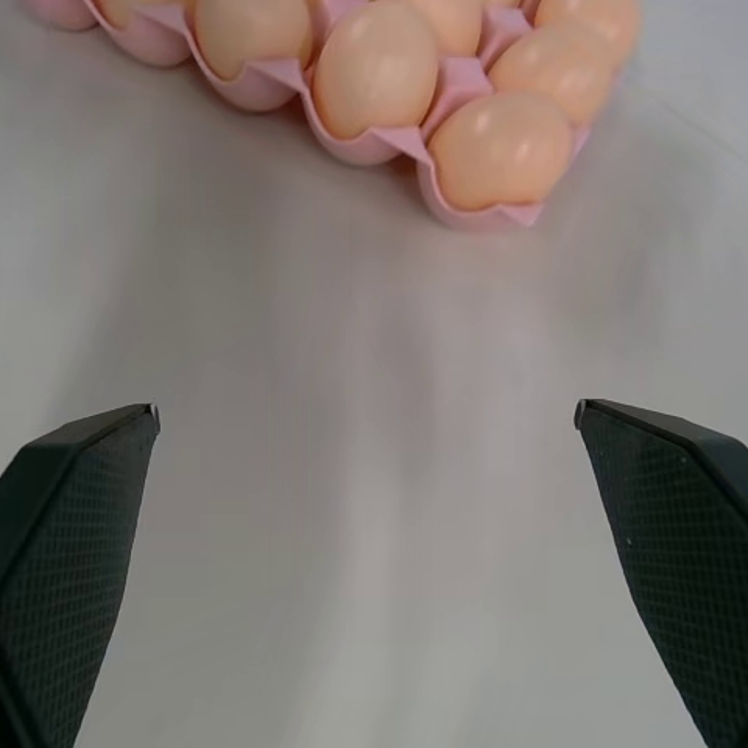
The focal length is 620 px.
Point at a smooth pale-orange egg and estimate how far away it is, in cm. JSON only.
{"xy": [502, 148], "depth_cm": 18.8}
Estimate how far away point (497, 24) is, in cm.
22.6
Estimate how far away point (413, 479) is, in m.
0.18
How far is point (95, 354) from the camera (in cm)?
17.5
